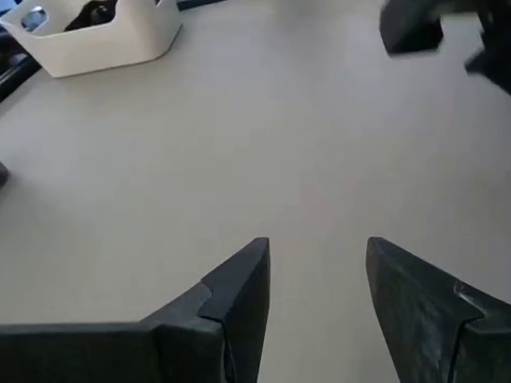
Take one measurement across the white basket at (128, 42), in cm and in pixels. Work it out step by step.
Real size ≈ 19.1 cm
Edge pixels: (16, 38), (172, 38)
Size in pixels = 172 − 16 = 156 px
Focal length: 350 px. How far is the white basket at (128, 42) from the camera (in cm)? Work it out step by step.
Depth = focal length × real size / size in pixels = 350 × 19.1 / 156 = 42.9 cm
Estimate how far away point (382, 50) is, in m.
0.355
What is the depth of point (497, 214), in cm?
20.9
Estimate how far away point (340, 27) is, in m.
0.407
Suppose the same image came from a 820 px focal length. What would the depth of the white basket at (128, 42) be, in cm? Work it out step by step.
Depth = focal length × real size / size in pixels = 820 × 19.1 / 156 = 100.4 cm
